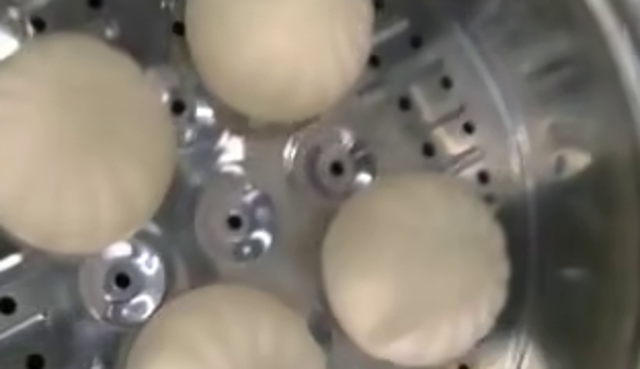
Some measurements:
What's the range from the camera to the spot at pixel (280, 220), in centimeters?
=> 26.8 centimeters
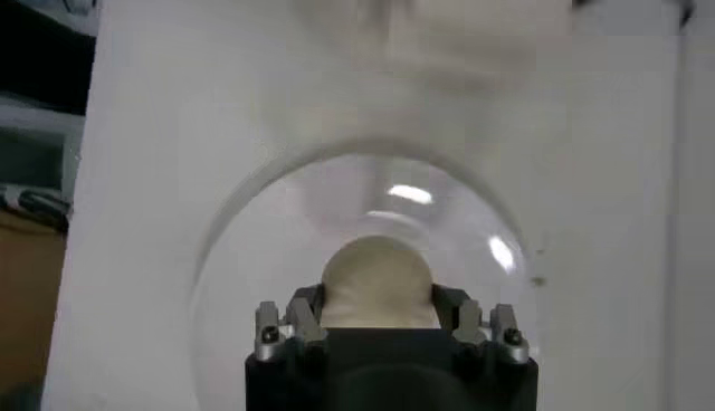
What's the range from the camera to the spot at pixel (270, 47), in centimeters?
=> 35.2 centimeters
